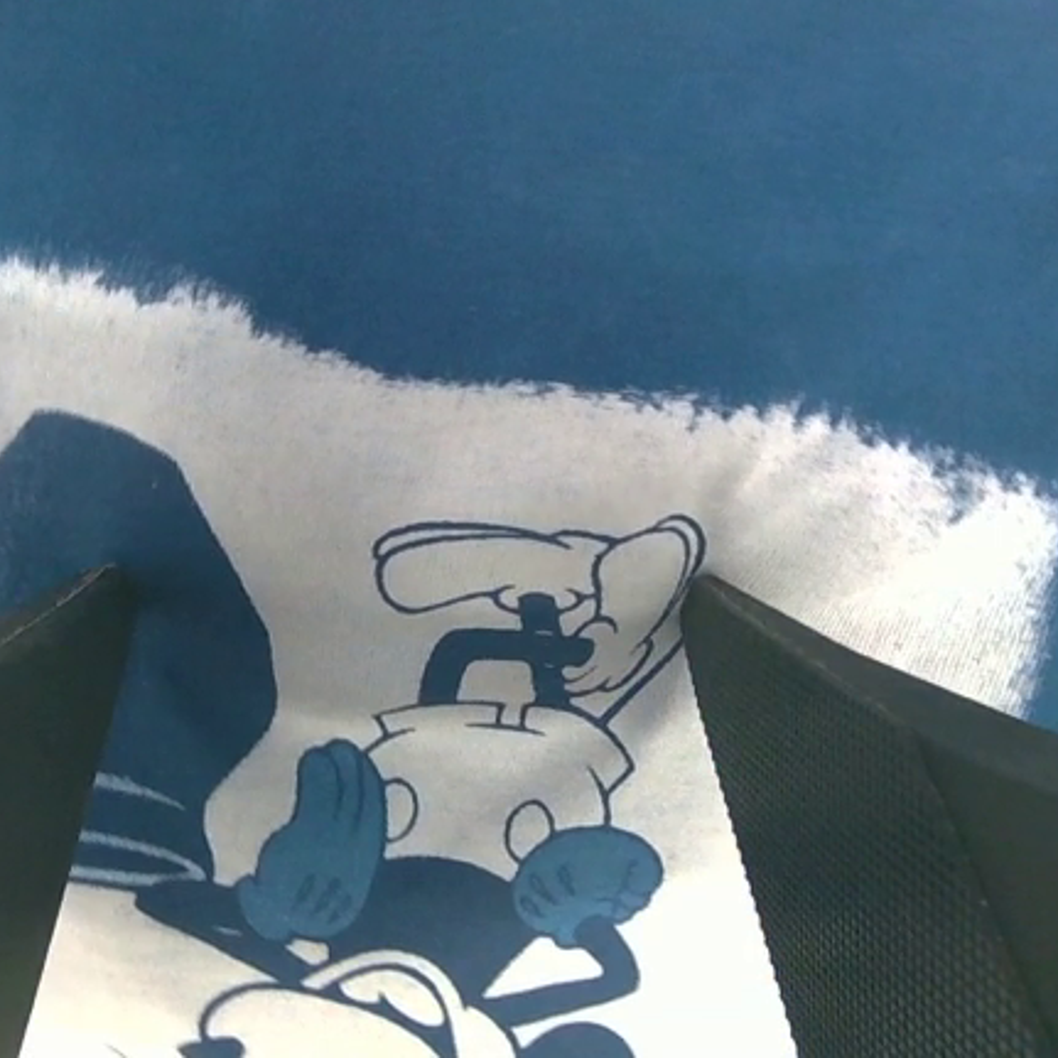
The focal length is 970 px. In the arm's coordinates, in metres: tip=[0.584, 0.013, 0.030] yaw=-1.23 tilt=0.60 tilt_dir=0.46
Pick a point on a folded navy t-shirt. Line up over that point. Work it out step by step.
Folded navy t-shirt: pixel (428, 175)
Where the gripper would land: (398, 594)
Offset right in the image ≈ 0.004 m
Offset up in the image ≈ 0.062 m
Image right, in the arm's axes = (cos(yaw), sin(yaw)) = (cos(-1.23), sin(-1.23)) = (0.334, -0.942)
Image up, in the arm's axes = (-sin(yaw), cos(yaw)) = (0.942, 0.334)
Move = offset right × image right + offset up × image up = 0.004 × (0.334, -0.942) + 0.062 × (0.942, 0.334) = (0.060, 0.017) m
New position = tip + move = (0.584, 0.013) + (0.060, 0.017) = (0.644, 0.030) m
Length of the move = √(0.060² + 0.017²) = 0.062 m
Lined up before the move (within 0.02 m)? 0.062 ≥ 0.02, so no
